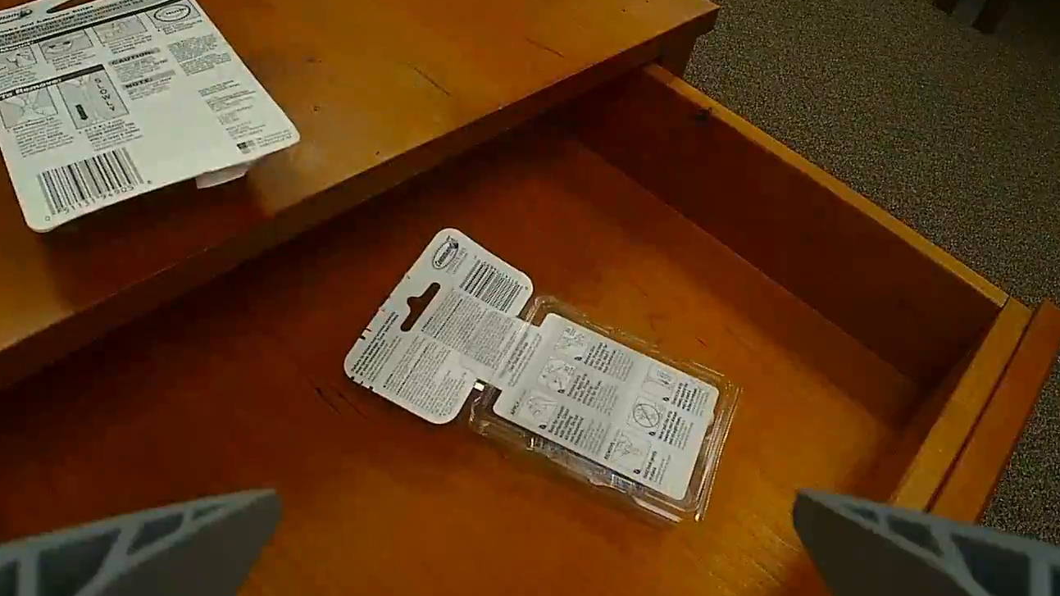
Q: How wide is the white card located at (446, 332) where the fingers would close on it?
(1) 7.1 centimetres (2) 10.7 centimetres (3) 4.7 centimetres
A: (1)
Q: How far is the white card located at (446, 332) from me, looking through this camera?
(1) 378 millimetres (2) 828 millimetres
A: (1)
